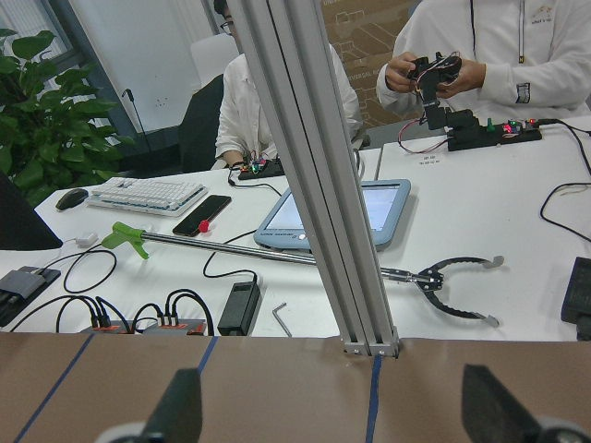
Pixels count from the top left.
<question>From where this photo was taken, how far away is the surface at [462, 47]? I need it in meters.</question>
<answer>The surface at [462, 47] sits 1.240 m from the camera.</answer>
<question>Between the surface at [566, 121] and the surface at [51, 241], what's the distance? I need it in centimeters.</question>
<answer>The vector from the surface at [566, 121] to the surface at [51, 241] has a length of 114.1 cm.</answer>
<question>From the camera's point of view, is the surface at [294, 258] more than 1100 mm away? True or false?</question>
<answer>false</answer>
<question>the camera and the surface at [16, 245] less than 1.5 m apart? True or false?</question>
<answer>true</answer>
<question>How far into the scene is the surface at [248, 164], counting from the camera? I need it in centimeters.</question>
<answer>The surface at [248, 164] appears at a camera distance of 120.6 cm.</answer>
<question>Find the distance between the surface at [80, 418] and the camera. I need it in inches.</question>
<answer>Along the camera's viewing axis, the surface at [80, 418] is 23.0 in out.</answer>
